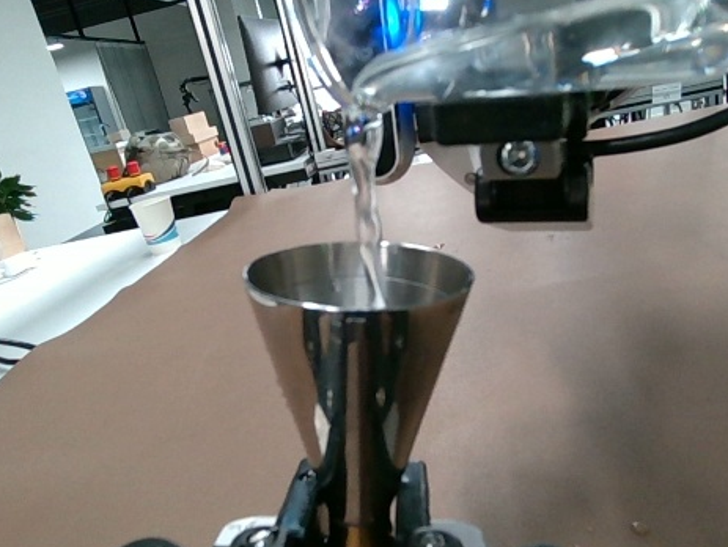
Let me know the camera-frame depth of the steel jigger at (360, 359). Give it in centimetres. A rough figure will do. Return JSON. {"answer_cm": 11}
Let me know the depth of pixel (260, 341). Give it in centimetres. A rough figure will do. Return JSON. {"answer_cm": 53}
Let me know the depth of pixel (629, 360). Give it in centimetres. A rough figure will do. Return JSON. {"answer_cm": 36}
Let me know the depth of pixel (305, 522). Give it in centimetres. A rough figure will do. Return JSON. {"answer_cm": 13}
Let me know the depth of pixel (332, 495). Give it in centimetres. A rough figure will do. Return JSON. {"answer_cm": 13}
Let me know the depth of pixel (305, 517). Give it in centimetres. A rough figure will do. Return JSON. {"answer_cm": 13}
